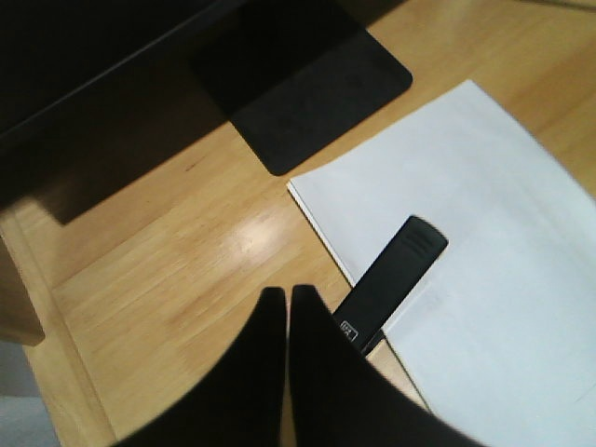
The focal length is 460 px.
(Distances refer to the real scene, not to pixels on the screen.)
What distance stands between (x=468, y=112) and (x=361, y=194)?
0.132 meters

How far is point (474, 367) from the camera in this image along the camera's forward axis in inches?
13.63

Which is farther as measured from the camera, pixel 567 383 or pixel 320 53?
pixel 320 53

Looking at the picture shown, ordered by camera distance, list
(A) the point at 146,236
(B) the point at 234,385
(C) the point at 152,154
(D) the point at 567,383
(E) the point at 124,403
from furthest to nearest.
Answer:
(C) the point at 152,154 → (A) the point at 146,236 → (E) the point at 124,403 → (D) the point at 567,383 → (B) the point at 234,385

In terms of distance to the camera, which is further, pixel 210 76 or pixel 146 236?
pixel 210 76

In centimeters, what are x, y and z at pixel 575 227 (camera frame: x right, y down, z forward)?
(24.1, 1.6, 37.7)

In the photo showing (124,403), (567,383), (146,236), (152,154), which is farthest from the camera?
(152,154)

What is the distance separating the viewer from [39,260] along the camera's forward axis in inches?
17.13

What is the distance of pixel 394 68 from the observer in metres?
0.454

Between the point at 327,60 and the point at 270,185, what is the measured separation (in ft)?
0.479

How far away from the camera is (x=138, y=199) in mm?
446

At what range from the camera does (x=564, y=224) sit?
378mm

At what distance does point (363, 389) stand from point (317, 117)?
0.391 metres

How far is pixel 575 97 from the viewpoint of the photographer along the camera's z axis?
16.77 inches

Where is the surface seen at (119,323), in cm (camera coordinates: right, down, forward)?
(-14.1, 10.0, 40.1)

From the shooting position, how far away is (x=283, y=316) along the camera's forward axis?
0.327ft

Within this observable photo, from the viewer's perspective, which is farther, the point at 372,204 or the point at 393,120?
the point at 393,120

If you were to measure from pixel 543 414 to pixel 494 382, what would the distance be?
38mm

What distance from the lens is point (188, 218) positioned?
0.431m

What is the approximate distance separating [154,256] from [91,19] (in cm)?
21.7

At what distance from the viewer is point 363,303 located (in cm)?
32.1

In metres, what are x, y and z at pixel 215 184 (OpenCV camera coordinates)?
(-0.065, -0.022, 0.441)

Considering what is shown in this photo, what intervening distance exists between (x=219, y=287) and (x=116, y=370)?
107 mm
